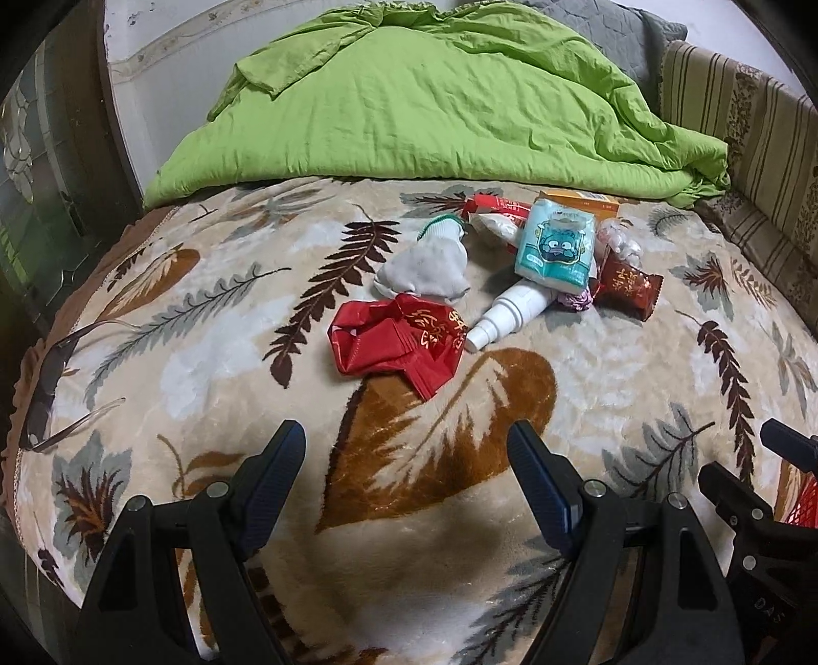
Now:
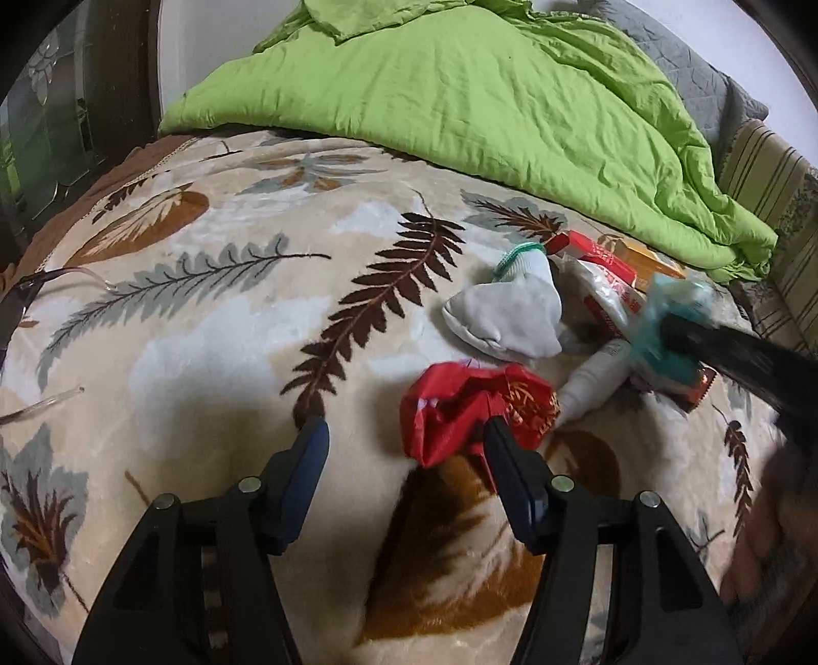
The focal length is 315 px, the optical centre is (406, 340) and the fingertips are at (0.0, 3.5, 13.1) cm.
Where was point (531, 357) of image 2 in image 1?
[444, 296]
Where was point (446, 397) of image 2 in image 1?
[358, 326]
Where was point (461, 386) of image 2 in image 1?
[367, 316]
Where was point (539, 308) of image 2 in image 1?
[440, 258]
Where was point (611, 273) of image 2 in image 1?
[517, 218]
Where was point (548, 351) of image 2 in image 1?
[456, 288]
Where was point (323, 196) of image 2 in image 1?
[283, 228]
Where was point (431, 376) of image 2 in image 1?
[342, 312]
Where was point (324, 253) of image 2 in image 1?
[287, 267]
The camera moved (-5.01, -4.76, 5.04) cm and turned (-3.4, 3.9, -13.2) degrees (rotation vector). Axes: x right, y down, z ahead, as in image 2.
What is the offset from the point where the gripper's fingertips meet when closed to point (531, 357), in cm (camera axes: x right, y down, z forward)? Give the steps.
In image 1: (444, 296)
Lens distortion: small
Corrected for the turn = (444, 296) rotated by (3.4, -3.9, 13.2) degrees = (434, 285)
Parallax in x = 434 - 531 = -97 px
Pixels from centre = 434 - 406 = 28 px
Depth = (focal length * move right - pixels from centre * move ahead) / parallax = (315 * (-5.01) - 28 * 5.04) / (-97) = (-1578.15 - 141.12) / (-97) = -1719.27 / (-97) = 17.7 cm
Right of the camera ≈ 7.4 cm
Down from the camera ≈ 1.0 cm
From the fingertips = (right, down, depth) - fingertips = (7.4, 1.0, 17.7) - (0.0, 3.5, 13.1) = (7.4, -2.5, 4.6) cm
Would the fingertips close on that exact spot? no
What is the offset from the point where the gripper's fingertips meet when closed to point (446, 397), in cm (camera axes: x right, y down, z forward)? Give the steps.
In image 1: (358, 326)
Lens distortion: small
Corrected for the turn = (358, 326) rotated by (3.4, -3.9, 13.2) degrees = (342, 294)
Parallax in x = 342 - 446 = -104 px
Pixels from centre = 342 - 406 = -64 px
Depth = (focal length * move right - pixels from centre * move ahead) / parallax = (315 * (-5.01) - (-64) * 5.04) / (-104) = (-1578.15 - (-322.56)) / (-104) = -1255.59 / (-104) = 12.1 cm
Right of the camera = (x - centre x) * depth / focal length = (446 - 406) * 12.1 / 315 = 1.5 cm
Down from the camera = (y - centre y) * depth / focal length = (397 - 340) * 12.1 / 315 = 2.2 cm
From the fingertips = (right, down, depth) - fingertips = (1.5, 2.2, 12.1) - (0.0, 3.5, 13.1) = (1.5, -1.3, -1.0) cm
Would the fingertips close on that exact spot? maybe
